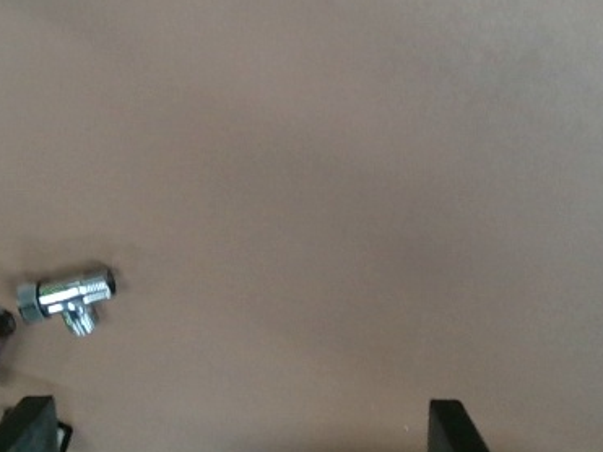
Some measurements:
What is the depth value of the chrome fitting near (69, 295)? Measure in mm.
About 386mm
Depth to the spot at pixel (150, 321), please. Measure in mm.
About 423mm
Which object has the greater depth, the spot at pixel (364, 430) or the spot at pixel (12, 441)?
The spot at pixel (364, 430)
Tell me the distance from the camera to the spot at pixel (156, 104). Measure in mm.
About 351mm
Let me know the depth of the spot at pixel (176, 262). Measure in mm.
About 402mm
